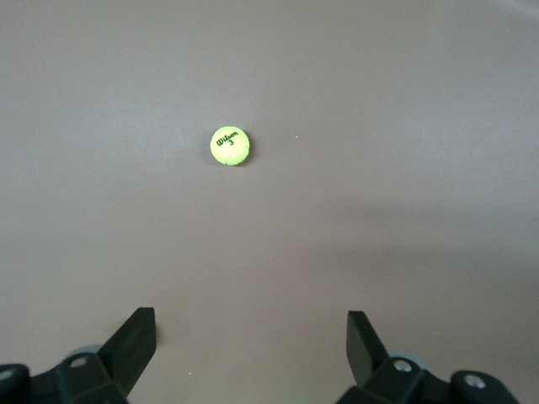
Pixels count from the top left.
Query: What vertical offset, in the gripper frame, lies between the ball and the gripper's approach axis? A rough figure will do. Answer in a sentence.
Result: Relative to where the jaws point in the wrist view, the ball is 131 mm up.
Query: Quick one: depth of the ball? A rough figure will do. Answer in a sentence.
Result: The distance from the camera to the ball is 560 mm.
Query: Looking at the image, how far left or right of the fingertips is the ball? A rough figure will do. Answer in a sentence.
Result: For the fingers to line up with the ball, the hand should shift 64 mm to the left.
